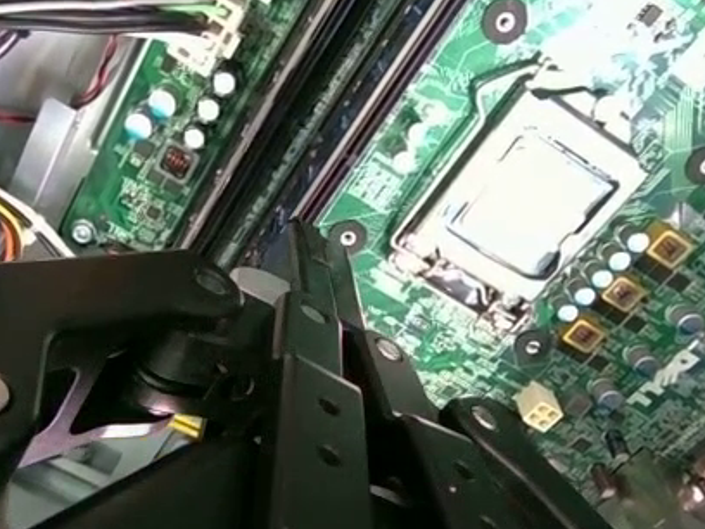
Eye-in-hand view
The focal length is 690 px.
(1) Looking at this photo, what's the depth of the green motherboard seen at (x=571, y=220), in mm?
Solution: 204 mm from the camera.
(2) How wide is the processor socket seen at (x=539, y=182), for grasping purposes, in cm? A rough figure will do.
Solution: 6 cm
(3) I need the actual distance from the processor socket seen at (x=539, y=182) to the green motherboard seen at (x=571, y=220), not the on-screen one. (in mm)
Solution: That's roughly 16 mm.
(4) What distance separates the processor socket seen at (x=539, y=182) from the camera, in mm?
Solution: Its depth is about 199 mm.
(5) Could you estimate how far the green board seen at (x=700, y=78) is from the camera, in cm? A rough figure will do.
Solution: That's 19 cm.
